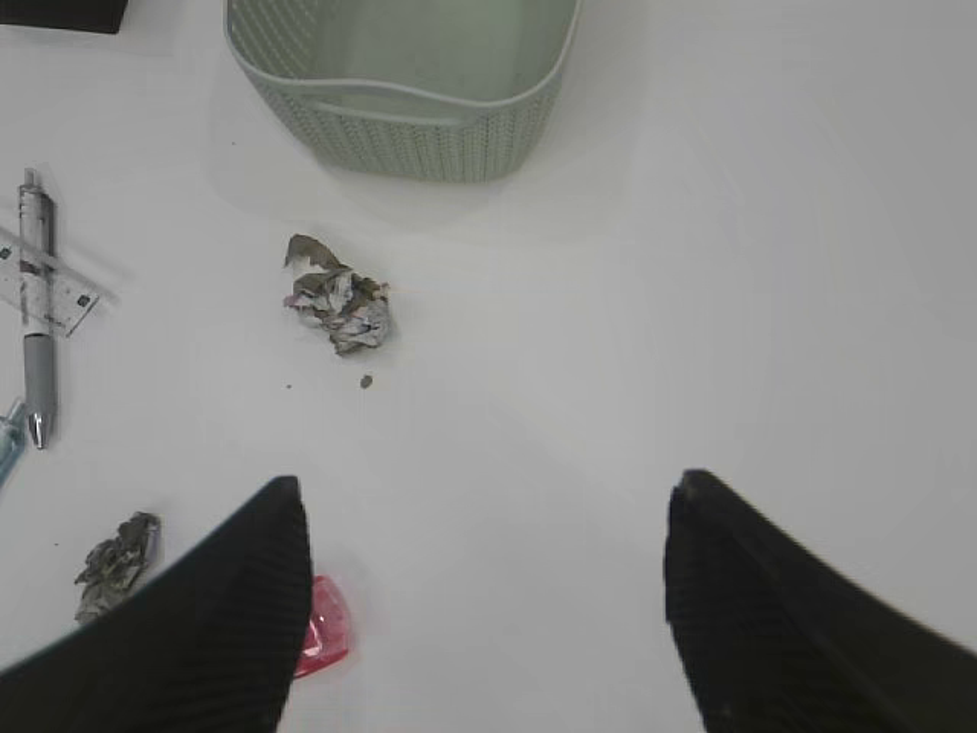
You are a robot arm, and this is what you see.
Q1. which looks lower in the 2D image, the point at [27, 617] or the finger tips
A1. the point at [27, 617]

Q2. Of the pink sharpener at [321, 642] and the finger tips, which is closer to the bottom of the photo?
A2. the pink sharpener at [321, 642]

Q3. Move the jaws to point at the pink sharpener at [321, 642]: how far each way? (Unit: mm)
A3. 67 to the left, 175 down

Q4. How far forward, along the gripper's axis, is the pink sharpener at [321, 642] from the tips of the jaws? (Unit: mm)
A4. 138

